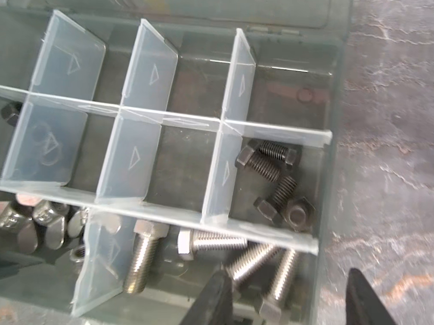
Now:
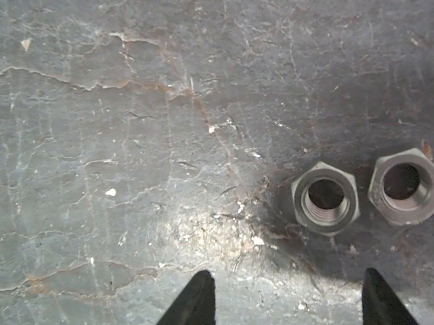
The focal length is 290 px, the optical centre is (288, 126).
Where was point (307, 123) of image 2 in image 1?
out of view
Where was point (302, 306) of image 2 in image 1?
out of view
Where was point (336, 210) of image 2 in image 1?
out of view
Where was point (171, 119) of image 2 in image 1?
out of view
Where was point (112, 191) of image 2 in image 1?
out of view
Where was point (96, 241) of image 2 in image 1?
out of view
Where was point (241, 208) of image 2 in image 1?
out of view
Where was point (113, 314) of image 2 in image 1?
out of view
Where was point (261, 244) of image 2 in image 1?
out of view
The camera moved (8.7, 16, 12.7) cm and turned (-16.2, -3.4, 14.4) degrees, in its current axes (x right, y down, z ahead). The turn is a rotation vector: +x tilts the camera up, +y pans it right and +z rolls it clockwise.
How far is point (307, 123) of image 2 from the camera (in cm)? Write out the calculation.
In image 1: out of view, so can't triangulate
Depth ≈ 11.5 cm
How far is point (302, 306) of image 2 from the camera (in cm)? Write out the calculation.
In image 1: out of view, so can't triangulate
Depth ≈ 12.2 cm
